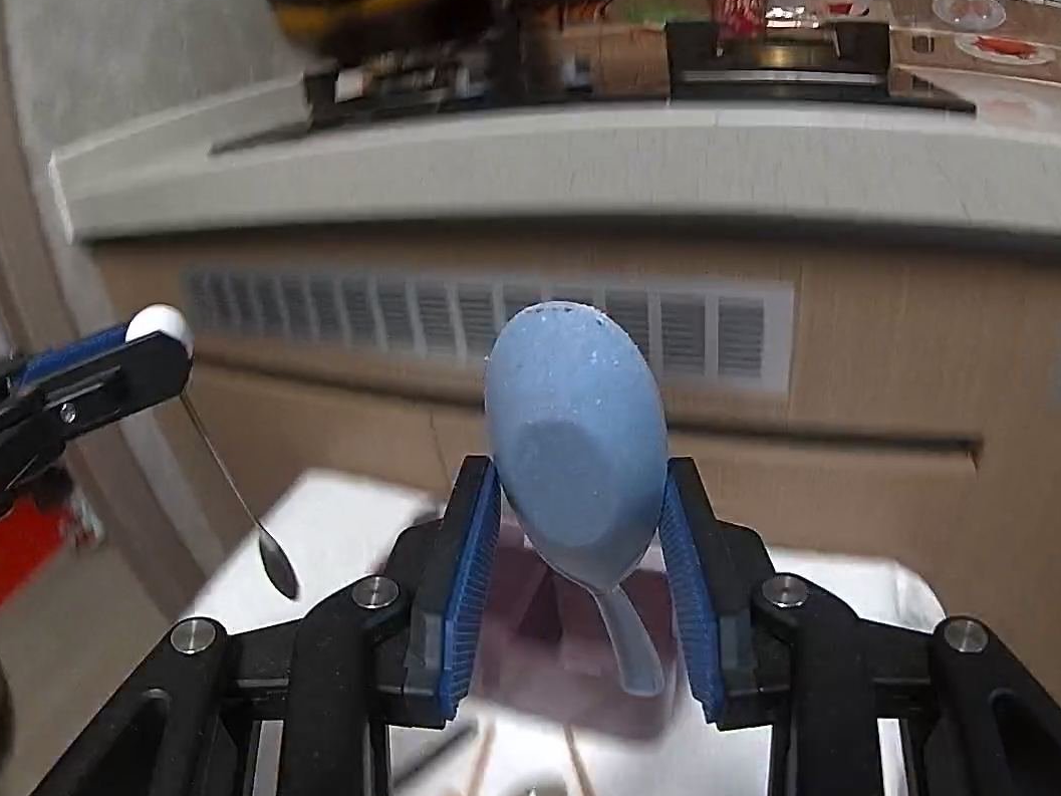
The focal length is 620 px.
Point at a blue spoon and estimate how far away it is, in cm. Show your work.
Pixel: (571, 394)
Endpoints: (516, 514), (663, 487)
Size in the image = √((663 − 516)² + (514 − 487)²) = 149 px
Physical size ≈ 2.6 cm
Distance = focal length × physical size ÷ size in the image = 620 × 2.6 ÷ 149 = 10.8 cm
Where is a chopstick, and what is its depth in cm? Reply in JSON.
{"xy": [588, 793], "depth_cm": 28.8}
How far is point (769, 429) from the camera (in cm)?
41.6
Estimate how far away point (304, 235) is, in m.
0.471
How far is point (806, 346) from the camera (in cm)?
37.7
